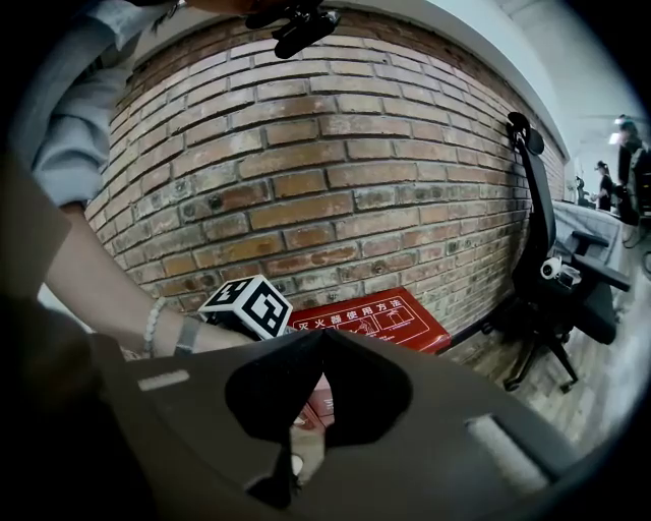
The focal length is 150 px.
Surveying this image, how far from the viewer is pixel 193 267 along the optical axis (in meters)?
0.331

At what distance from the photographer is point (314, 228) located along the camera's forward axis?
1.162 feet

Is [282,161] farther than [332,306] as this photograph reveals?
No

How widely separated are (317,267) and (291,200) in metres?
0.172

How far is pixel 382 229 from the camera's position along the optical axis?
15.01 inches

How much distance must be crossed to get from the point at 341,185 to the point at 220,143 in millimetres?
296

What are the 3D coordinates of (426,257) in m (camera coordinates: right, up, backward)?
(0.314, -0.006, -0.432)

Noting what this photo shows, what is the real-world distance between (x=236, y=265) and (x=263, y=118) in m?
0.350

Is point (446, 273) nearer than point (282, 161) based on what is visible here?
No

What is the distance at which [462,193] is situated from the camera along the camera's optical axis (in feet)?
1.257

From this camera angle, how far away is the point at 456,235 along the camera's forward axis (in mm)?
426

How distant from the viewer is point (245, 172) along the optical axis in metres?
0.290

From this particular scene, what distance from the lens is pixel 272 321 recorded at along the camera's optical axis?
6.46 inches

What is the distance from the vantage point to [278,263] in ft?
1.204

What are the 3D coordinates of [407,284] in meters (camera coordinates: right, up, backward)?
(0.258, -0.090, -0.452)

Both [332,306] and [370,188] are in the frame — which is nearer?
[370,188]

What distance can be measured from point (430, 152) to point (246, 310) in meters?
0.542

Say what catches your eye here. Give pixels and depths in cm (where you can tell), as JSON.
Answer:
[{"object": "box", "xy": [401, 312], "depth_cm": 33.4}, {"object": "black office chair", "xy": [594, 313]}]
